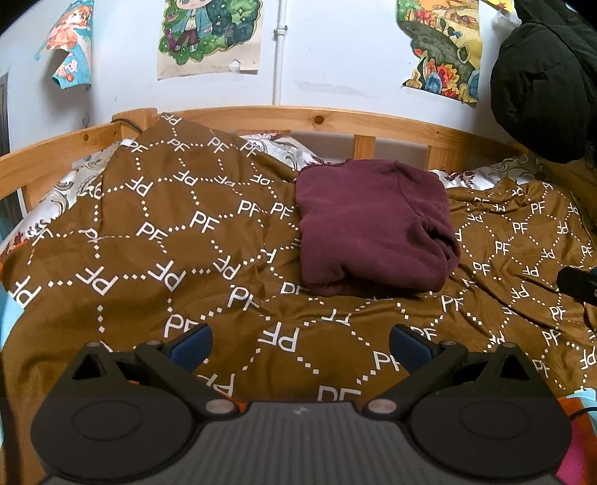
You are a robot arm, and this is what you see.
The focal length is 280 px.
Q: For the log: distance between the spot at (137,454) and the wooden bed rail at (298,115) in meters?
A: 0.602 m
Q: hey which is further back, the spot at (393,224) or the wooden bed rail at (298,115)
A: The wooden bed rail at (298,115)
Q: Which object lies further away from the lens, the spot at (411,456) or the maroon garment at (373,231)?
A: The maroon garment at (373,231)
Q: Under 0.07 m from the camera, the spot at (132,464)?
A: Yes
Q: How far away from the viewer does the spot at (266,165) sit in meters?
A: 0.470 m
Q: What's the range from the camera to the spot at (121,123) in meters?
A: 0.474 m
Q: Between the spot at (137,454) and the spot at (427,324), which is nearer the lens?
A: The spot at (137,454)
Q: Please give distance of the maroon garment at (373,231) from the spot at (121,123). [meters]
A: 0.588 m
